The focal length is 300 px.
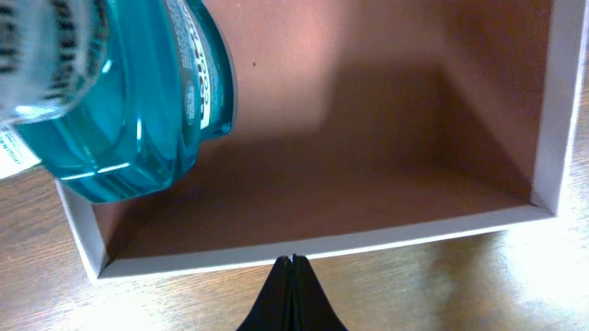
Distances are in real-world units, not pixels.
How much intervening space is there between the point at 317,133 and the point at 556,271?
228 mm

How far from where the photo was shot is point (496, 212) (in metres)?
0.132

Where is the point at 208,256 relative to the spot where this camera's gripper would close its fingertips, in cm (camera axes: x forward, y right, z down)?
(2.4, -3.4, 0.3)

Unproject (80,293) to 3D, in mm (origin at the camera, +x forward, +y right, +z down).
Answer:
(218, -159, 94)

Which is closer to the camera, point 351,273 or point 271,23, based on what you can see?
point 271,23

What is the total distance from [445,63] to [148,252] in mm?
201

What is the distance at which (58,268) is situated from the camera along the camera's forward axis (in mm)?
212

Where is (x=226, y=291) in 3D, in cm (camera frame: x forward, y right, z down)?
(22.5, -5.2, 9.5)

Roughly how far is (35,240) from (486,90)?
305mm

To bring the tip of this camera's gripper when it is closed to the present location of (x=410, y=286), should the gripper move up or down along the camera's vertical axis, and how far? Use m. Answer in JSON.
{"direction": "down", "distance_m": 0.061}

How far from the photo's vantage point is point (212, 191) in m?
0.201

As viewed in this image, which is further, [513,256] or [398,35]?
[513,256]

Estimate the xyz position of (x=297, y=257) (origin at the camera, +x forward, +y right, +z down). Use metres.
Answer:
(0.090, 0.001, 0.028)

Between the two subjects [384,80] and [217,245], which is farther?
[384,80]

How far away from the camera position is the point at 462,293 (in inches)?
9.44

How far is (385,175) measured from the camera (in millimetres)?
195

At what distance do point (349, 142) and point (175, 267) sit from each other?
0.434 feet

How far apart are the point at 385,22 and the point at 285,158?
0.106m

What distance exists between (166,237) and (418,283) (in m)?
0.193

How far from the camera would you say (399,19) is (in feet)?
0.608

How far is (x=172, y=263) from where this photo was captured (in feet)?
0.387

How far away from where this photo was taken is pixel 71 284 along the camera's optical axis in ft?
0.708

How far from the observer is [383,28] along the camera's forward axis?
18.6 cm

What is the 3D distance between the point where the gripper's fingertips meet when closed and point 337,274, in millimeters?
145

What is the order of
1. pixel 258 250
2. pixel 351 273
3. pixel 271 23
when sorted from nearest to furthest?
pixel 258 250 → pixel 271 23 → pixel 351 273

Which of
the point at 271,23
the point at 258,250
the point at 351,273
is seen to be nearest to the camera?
the point at 258,250

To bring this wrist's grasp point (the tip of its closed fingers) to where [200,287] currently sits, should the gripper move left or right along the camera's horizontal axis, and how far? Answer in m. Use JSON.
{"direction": "left", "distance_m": 0.070}
